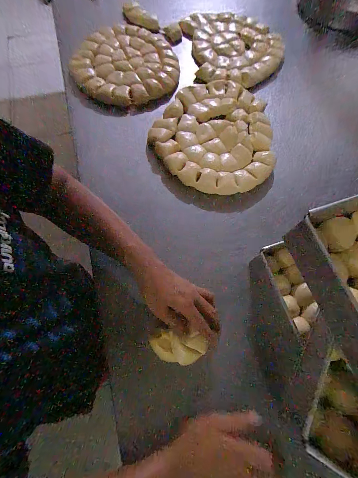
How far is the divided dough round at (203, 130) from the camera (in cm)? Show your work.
Endpoints: (147, 137), (272, 137)
Real size ≈ 27.6 cm
Apparent size = 272 - 147 = 125 px
Focal length ≈ 220 px
Depth = focal length * real size / apparent size = 220 * 27.6 / 125 = 48.6 cm
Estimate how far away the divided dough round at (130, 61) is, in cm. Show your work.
Endpoints: (69, 65), (179, 65)
Real size ≈ 28.1 cm
Apparent size = 179 - 69 = 110 px
Depth = focal length * real size / apparent size = 220 * 28.1 / 110 = 56.2 cm
